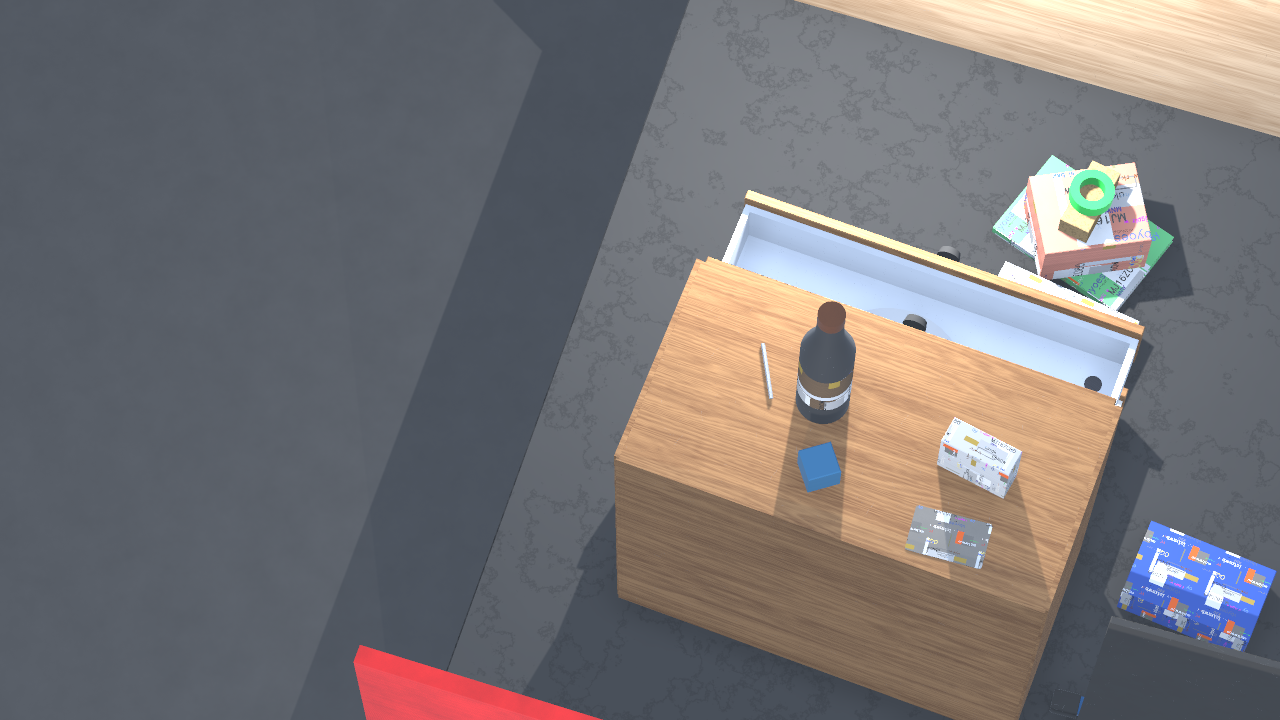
### Could you estimate how far the block at pixel (819, 467) is from the camera? Give it in meters.
4.1

### depth of the box at pixel (1106, 241)
Give it in meters.
4.7

### How far is the card at pixel (948, 537) from where the picture was taken? Give it in meters.
4.1

### I'm trying to tell which is farther from the camera, the spot at (333, 76) or the spot at (913, 528).
spot at (333, 76)

### The spot at (34, 404) is how far from the camera? Give it in meters.
5.4

### In this photo, does the spot at (974, 477) lie less than 7 m from the point the shot was taken from? Write 1 for yes and 0 for no.
1

### distance the spot at (974, 477) and the box at pixel (1106, 241)
Give it in meters.
0.6

### The spot at (333, 76) from the spot at (863, 317), distance? Give it in meters.
1.6

